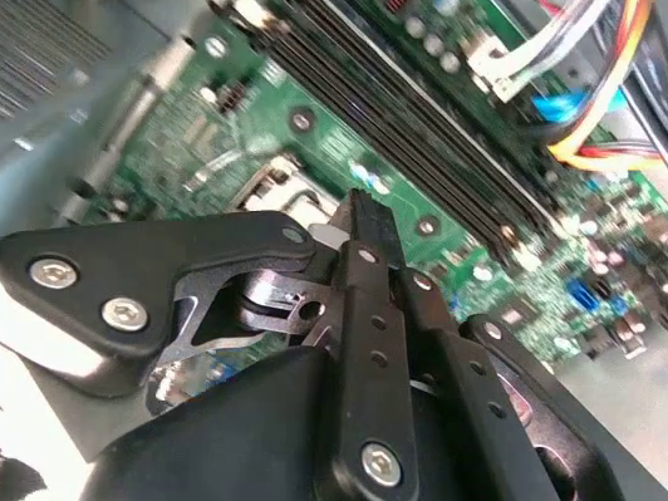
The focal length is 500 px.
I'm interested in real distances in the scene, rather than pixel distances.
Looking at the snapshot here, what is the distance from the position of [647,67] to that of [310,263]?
4.41 inches

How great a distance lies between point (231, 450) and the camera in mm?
65

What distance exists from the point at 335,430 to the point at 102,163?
203 millimetres

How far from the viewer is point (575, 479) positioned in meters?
0.097

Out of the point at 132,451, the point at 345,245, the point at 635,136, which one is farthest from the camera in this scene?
the point at 635,136

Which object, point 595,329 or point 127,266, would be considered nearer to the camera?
point 127,266

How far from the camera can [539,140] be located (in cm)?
18.4

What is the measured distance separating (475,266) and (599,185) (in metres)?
0.065

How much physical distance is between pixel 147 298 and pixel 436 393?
5.6 cm

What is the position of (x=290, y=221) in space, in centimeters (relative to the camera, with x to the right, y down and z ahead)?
(-1.1, -0.7, 12.3)

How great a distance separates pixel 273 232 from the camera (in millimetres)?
114

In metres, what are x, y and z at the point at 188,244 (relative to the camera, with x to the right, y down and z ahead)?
(-0.028, -0.001, 0.095)

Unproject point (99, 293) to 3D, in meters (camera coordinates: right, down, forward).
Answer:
(-0.035, 0.006, 0.074)

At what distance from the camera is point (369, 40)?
6.25 inches

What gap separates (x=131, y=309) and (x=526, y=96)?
0.159 m

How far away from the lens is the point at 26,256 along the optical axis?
7.3 centimetres

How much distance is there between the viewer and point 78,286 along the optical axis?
0.073 m

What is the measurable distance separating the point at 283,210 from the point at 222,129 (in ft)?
0.142

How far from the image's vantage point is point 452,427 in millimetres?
86

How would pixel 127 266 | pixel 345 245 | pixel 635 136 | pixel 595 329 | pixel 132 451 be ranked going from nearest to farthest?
pixel 132 451, pixel 127 266, pixel 345 245, pixel 635 136, pixel 595 329

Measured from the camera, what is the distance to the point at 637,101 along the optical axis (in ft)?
0.502

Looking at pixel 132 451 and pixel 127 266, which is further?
pixel 127 266

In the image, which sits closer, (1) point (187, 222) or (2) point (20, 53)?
(1) point (187, 222)
